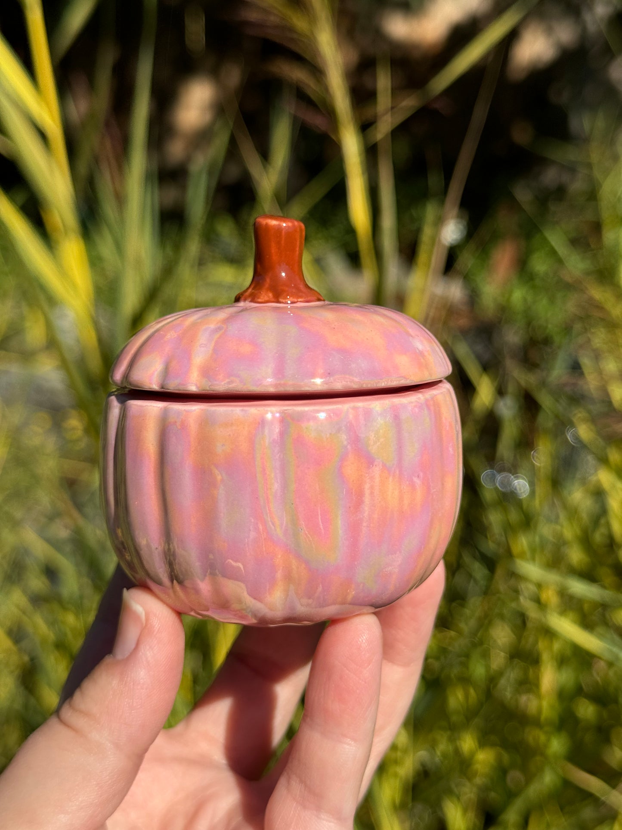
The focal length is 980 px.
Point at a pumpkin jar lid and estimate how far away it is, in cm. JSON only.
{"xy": [280, 338], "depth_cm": 21.1}
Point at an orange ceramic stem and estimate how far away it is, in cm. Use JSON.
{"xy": [279, 264], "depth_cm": 23.4}
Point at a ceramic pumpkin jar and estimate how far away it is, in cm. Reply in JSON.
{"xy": [281, 452], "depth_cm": 20.7}
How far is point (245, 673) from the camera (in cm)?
29.1
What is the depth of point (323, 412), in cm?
20.7
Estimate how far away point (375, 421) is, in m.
0.210
